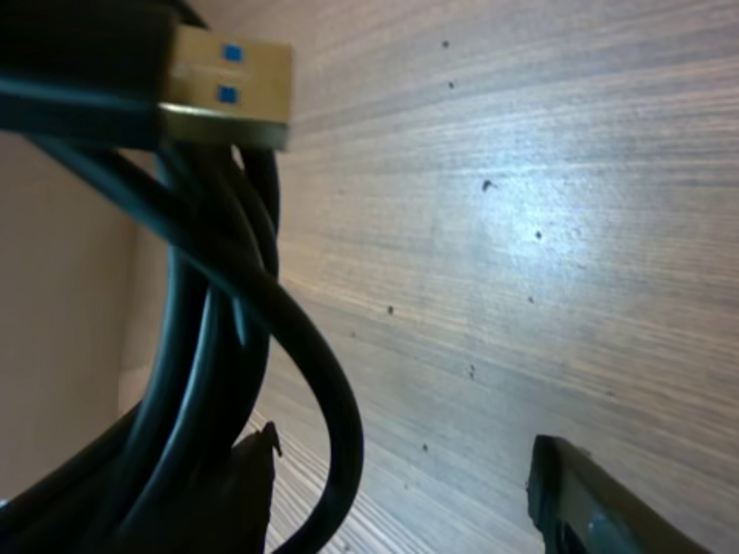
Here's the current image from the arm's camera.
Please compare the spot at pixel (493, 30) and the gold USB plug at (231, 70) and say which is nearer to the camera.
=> The gold USB plug at (231, 70) is nearer.
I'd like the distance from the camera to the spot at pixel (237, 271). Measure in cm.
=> The camera is 7.8 centimetres from the spot at pixel (237, 271).
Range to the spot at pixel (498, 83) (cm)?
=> Estimated at 27.9 centimetres.
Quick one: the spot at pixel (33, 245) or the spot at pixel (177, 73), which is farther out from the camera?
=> The spot at pixel (33, 245) is deeper.
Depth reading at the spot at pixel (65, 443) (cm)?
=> It's roughly 77.7 centimetres from the lens.
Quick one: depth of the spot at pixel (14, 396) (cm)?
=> That's 72.6 centimetres.
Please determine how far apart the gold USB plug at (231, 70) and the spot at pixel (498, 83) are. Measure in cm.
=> It comes to 24.8 centimetres.
